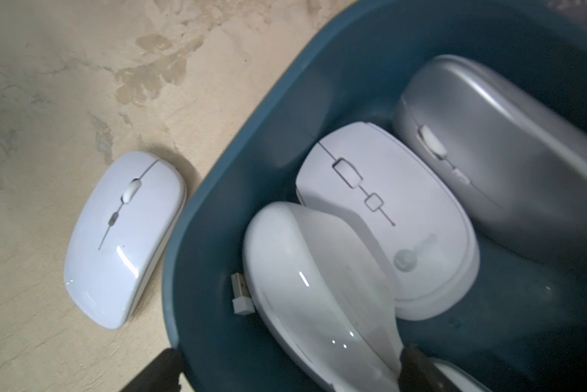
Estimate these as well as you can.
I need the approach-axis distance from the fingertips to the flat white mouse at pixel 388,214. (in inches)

approximately 1.6 inches

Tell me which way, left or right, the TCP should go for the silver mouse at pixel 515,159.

right

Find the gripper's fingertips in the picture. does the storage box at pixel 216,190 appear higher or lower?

higher

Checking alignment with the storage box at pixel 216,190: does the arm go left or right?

left

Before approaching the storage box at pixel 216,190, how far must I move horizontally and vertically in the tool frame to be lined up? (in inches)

left by 1.2 inches, then up by 2.1 inches

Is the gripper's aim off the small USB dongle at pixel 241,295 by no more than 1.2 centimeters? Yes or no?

no

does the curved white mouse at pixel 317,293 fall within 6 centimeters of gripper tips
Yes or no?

yes

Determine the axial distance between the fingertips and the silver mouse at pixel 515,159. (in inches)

approximately 1.3 inches

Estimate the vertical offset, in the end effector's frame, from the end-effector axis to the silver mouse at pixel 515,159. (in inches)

up by 2.5 inches

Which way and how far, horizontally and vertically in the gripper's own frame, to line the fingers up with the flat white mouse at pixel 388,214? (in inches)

right by 1.7 inches, then up by 1.5 inches

